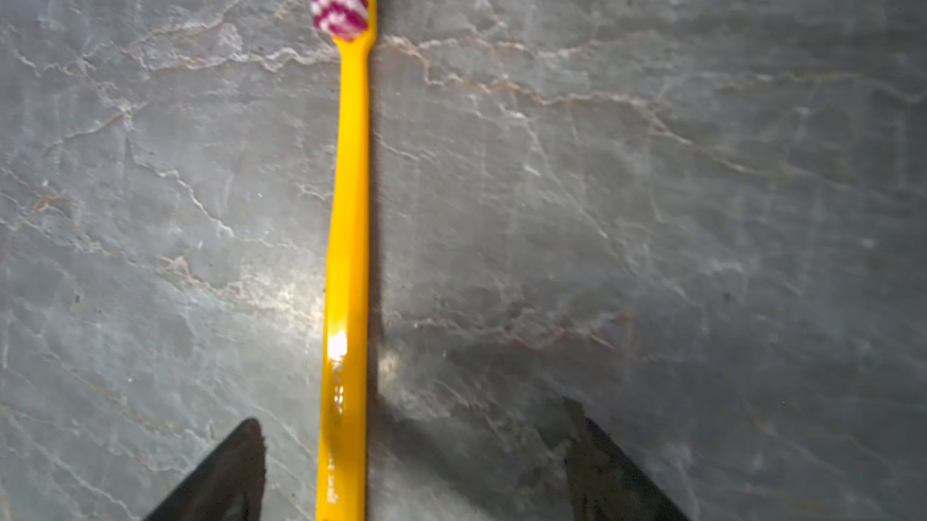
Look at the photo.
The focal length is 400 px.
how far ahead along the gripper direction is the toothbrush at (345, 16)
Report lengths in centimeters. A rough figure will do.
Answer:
4
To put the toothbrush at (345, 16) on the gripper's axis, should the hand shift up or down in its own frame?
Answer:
up
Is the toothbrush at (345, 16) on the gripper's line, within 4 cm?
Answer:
No.
